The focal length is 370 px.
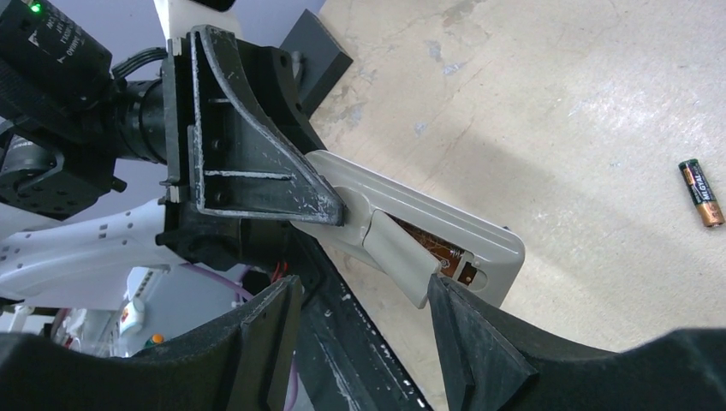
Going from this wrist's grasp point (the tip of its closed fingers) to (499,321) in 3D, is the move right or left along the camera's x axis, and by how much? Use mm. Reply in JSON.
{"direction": "right", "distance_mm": 34}

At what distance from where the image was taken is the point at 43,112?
21.5 centimetres

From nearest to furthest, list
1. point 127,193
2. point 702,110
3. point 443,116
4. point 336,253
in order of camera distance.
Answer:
point 702,110
point 443,116
point 336,253
point 127,193

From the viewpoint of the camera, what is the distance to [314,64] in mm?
519

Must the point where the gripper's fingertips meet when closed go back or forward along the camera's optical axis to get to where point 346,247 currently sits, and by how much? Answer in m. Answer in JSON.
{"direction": "forward", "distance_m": 0.059}

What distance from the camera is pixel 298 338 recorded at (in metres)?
0.43

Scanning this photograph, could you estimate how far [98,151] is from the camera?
0.26 meters

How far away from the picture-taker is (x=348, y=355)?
37.8 centimetres

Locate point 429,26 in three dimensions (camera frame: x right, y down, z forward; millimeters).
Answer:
(68, -212, 425)

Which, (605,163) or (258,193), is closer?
(258,193)

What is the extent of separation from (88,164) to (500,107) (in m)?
0.33

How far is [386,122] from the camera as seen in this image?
1.410ft

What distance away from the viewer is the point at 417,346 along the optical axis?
333 millimetres

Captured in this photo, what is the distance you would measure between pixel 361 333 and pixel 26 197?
0.30m

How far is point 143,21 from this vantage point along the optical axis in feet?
1.69

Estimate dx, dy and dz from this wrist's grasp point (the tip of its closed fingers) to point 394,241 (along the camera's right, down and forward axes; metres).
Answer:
(0.014, -0.010, 0.043)

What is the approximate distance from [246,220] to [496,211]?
0.935 ft

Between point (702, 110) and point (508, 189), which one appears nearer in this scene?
point (702, 110)

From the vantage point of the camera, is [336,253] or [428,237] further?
[336,253]

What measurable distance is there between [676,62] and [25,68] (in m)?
0.40

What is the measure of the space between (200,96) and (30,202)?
0.605ft

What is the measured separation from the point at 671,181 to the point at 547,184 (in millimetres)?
77

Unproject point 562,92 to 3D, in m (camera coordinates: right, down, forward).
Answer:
(0.158, -0.096, 0.302)

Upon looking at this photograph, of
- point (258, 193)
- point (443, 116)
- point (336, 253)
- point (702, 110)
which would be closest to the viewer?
point (258, 193)

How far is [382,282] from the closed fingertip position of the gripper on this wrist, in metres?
0.23

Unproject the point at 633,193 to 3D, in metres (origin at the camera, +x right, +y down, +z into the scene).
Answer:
(0.180, -0.012, 0.252)

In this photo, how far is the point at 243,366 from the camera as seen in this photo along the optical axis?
0.08m
